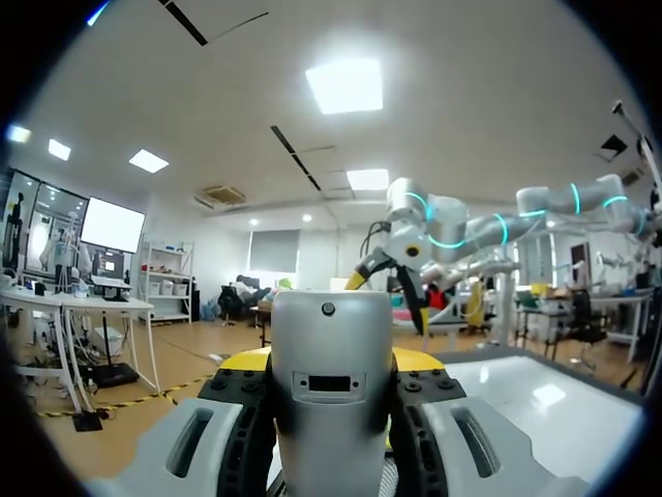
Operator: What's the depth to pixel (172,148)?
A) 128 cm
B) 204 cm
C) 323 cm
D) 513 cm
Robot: B) 204 cm
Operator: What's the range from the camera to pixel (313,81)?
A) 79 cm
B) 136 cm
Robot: B) 136 cm
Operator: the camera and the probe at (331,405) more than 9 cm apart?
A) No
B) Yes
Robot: A) No
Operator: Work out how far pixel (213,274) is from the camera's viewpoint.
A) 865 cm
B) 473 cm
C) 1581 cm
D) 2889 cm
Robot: B) 473 cm
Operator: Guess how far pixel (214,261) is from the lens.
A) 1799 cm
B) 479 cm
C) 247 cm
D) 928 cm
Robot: B) 479 cm
